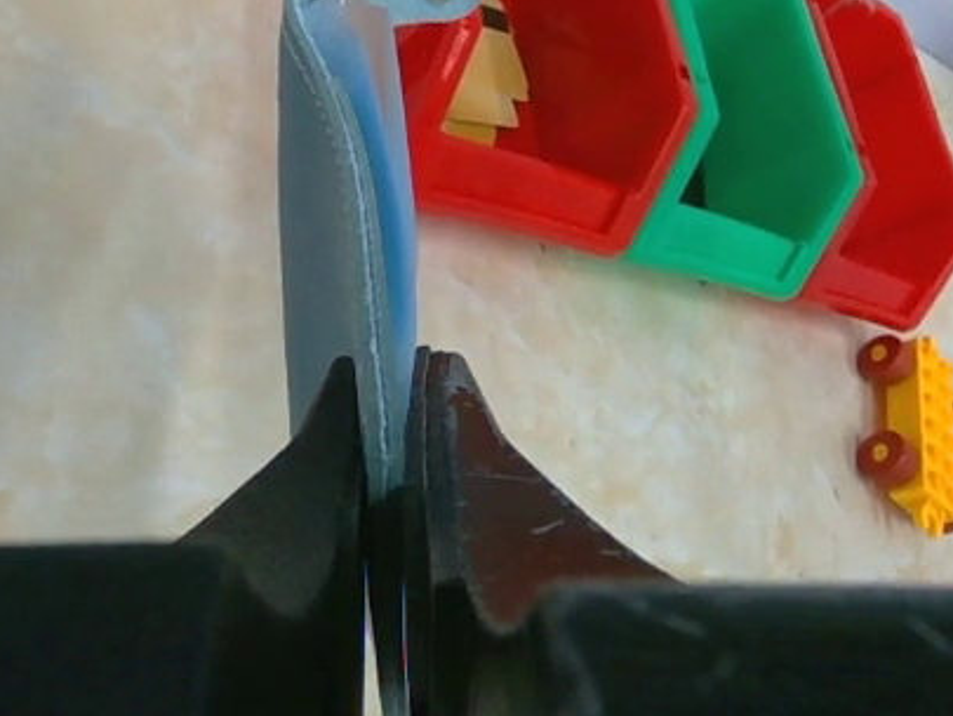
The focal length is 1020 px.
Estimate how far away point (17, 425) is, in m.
0.27
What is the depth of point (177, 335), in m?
0.31
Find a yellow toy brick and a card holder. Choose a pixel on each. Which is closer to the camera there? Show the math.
Yellow toy brick: pixel (918, 429), depth ≈ 51.7 cm
Card holder: pixel (344, 184), depth ≈ 12.1 cm
Compare the depths: 12.1 < 51.7
Closer to the camera: card holder
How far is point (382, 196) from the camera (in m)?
0.12
